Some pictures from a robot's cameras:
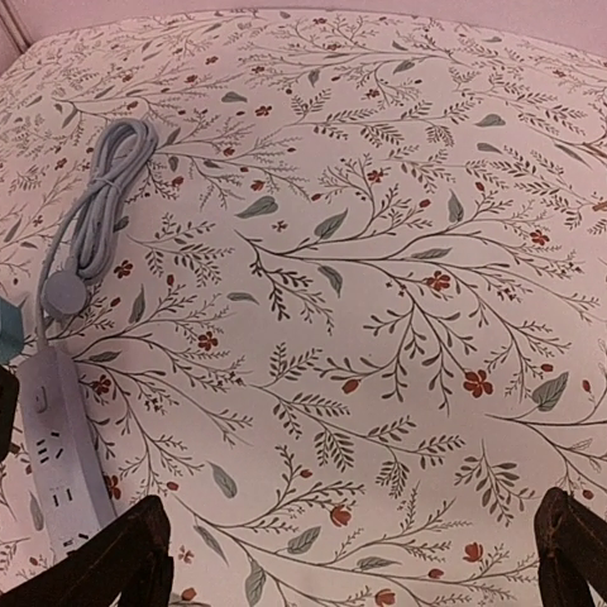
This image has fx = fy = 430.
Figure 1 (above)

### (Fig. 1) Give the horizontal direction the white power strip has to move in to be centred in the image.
right

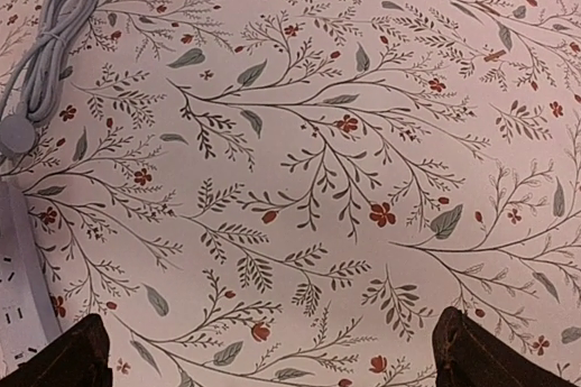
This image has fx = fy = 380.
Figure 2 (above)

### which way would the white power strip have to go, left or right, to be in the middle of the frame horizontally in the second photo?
right

